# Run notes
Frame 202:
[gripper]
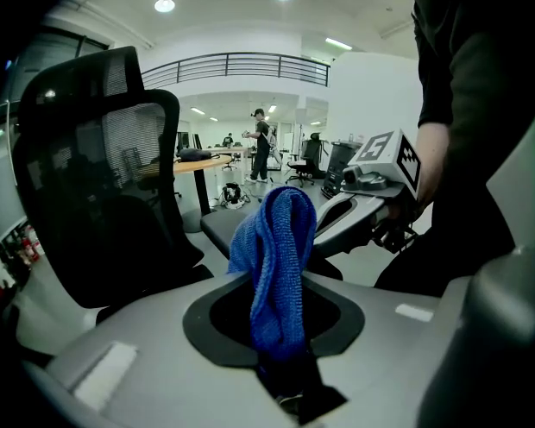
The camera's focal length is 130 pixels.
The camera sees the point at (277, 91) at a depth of 8.7 feet.
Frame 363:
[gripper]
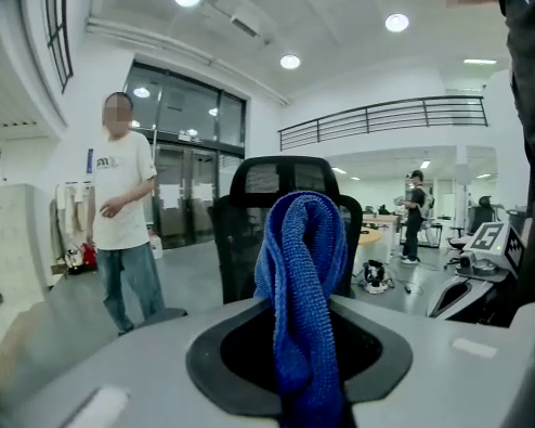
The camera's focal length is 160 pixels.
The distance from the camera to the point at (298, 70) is 13.5 feet.
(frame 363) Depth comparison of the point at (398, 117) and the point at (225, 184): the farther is the point at (225, 184).
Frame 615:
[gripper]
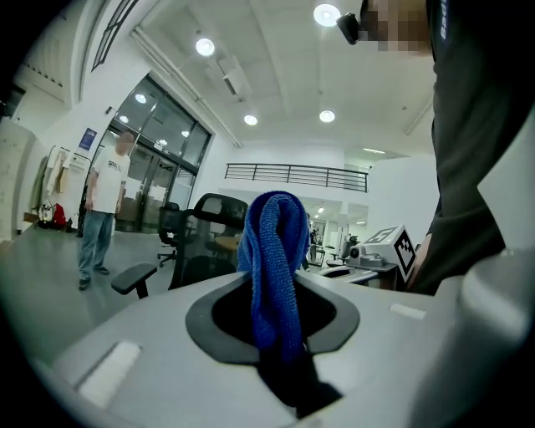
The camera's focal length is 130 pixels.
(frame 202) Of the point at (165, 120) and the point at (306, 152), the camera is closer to the point at (165, 120).
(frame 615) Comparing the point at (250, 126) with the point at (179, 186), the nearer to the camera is the point at (179, 186).
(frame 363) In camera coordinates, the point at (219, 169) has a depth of 14.6 feet.
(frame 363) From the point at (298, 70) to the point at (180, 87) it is 11.4 feet.
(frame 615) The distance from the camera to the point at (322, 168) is 14.2 feet.
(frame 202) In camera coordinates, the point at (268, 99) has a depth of 10.4 feet.
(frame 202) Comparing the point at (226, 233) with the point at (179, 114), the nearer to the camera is the point at (226, 233).
